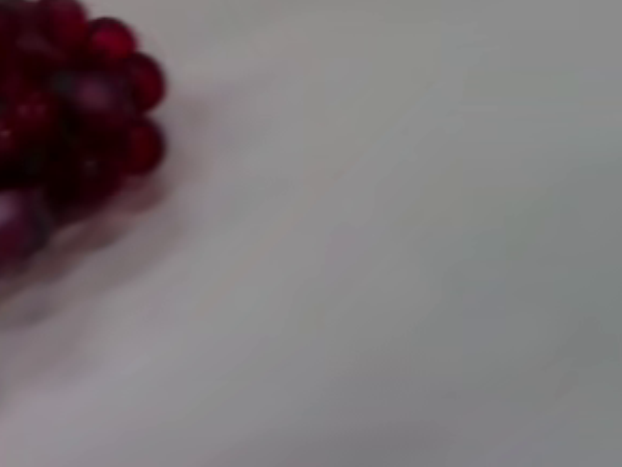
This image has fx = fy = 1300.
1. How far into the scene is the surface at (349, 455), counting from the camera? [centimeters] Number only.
35.3
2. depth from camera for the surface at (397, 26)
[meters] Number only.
0.473
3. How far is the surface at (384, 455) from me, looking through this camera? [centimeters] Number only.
35.4
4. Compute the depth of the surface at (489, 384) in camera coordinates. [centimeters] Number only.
37.0
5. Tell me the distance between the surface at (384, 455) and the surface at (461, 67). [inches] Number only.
6.5
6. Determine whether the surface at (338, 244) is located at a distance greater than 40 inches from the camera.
no
